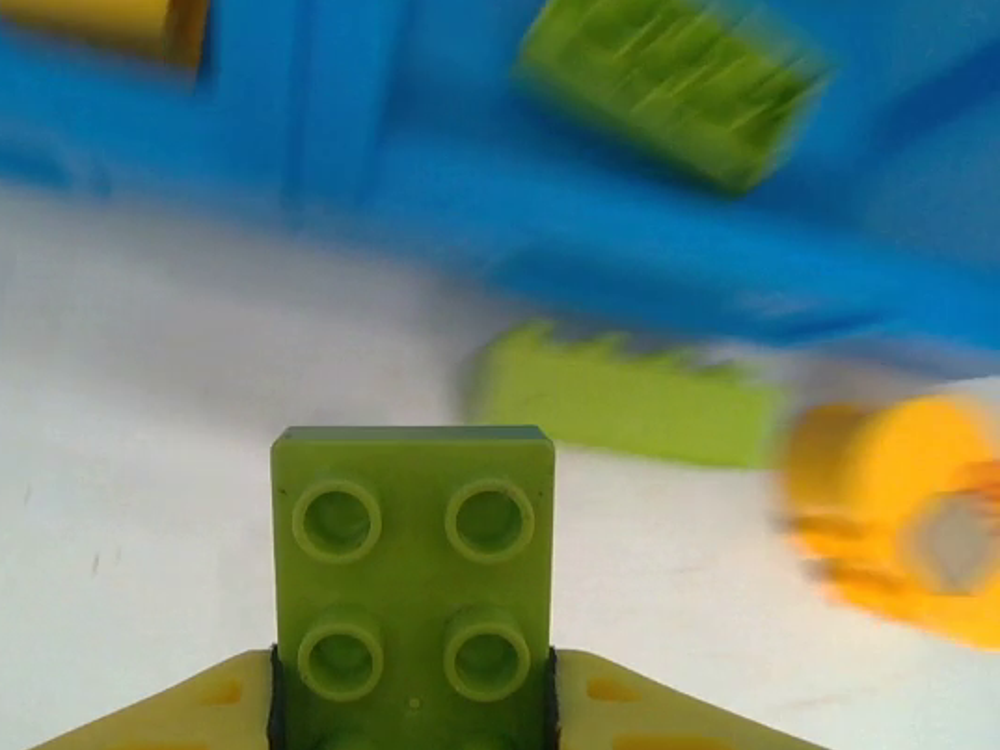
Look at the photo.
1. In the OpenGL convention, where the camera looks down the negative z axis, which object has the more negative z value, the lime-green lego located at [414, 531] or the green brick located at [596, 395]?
The green brick
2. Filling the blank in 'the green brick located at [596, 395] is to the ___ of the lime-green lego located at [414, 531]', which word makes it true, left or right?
Right
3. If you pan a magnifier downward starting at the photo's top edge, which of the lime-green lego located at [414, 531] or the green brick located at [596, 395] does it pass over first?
The green brick
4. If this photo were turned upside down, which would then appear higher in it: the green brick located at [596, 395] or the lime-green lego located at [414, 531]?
The lime-green lego
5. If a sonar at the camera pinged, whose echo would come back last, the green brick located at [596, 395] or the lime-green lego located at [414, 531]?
The green brick
